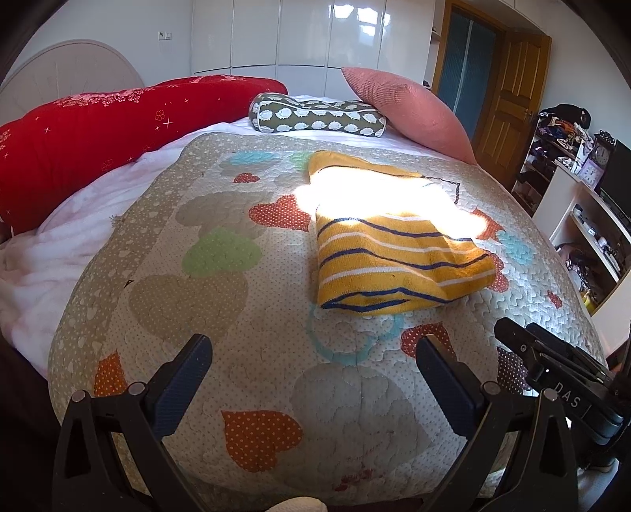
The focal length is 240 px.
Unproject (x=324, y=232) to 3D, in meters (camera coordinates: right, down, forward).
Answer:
(0.010, -0.031, 0.232)

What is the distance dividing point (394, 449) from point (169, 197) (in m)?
0.448

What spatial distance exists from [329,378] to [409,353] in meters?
0.077

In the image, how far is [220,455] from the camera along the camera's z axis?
129 millimetres

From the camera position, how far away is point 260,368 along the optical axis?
0.177m

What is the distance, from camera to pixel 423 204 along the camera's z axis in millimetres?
272

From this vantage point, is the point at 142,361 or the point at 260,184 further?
the point at 260,184

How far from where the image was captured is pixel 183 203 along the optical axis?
338 mm

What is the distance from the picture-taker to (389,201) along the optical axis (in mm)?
270

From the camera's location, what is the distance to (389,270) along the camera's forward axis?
0.654ft

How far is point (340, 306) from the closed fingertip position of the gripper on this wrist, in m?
0.074

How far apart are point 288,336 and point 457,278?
176 mm

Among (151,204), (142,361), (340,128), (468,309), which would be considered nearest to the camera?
(142,361)

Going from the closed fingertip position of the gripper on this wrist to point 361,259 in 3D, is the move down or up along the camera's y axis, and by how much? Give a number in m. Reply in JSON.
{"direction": "up", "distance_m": 0.039}

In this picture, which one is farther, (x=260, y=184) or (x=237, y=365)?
(x=260, y=184)

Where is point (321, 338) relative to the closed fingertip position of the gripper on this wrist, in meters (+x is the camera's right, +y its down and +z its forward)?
(0.007, 0.028, 0.072)

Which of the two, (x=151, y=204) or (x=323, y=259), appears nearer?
(x=323, y=259)

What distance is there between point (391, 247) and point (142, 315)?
255mm

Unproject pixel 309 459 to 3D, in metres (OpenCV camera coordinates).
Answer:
(-0.003, 0.142, 0.135)

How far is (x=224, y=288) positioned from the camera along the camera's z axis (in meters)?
0.235

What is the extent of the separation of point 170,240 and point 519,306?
0.481 meters

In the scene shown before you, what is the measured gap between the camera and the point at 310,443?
142 millimetres

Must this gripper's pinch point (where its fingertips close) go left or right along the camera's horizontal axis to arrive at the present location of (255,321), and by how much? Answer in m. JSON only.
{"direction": "left", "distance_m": 0.052}

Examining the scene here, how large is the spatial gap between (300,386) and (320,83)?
7.336 ft

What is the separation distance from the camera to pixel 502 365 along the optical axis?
0.179 m

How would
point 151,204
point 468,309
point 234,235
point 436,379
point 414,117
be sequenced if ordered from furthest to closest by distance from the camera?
point 414,117 → point 151,204 → point 234,235 → point 468,309 → point 436,379

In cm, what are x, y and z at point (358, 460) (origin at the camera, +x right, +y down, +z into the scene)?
(3.3, 14.6, 13.5)
